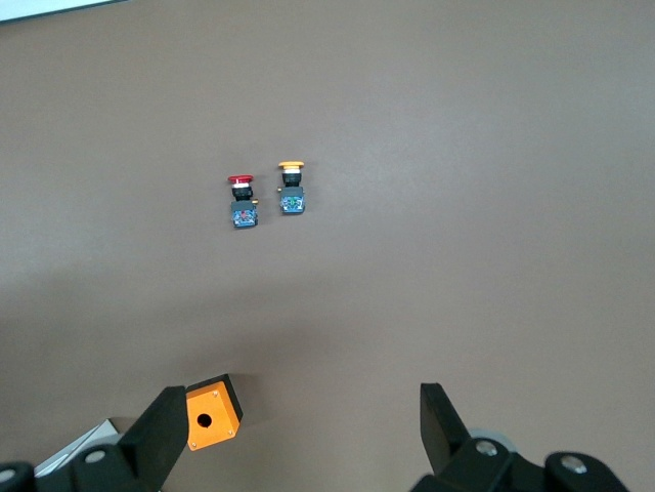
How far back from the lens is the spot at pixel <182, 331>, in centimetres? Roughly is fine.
64 cm
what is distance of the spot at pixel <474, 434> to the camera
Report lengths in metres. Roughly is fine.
0.66 m
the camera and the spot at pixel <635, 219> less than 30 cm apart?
No
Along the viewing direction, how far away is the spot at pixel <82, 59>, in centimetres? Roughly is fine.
60 cm
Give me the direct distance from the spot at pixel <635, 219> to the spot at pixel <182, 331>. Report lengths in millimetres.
752 mm
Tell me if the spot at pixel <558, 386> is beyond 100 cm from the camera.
No
